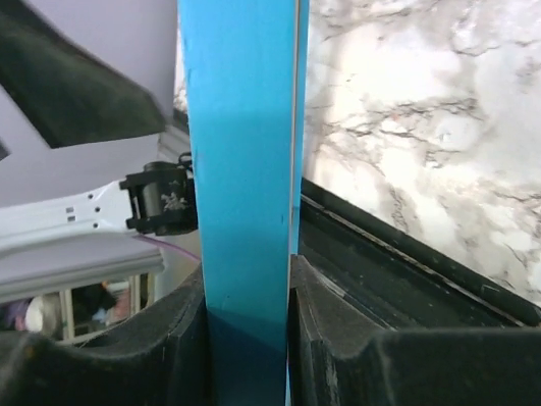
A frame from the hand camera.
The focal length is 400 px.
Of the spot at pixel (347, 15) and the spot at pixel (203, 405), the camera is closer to the spot at pixel (203, 405).
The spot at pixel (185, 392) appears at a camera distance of 7.5 cm.
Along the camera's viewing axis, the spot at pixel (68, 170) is 70.9 cm out.
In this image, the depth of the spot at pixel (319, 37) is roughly 40.0 cm.
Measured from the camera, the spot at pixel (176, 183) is 48.8 cm away.
